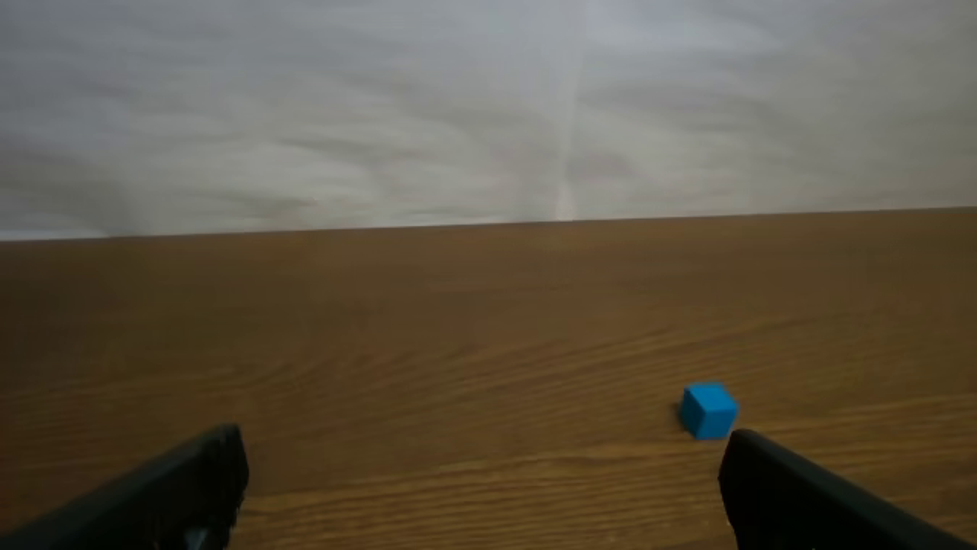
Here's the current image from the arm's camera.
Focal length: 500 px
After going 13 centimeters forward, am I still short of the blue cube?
yes

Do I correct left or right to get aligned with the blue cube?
right

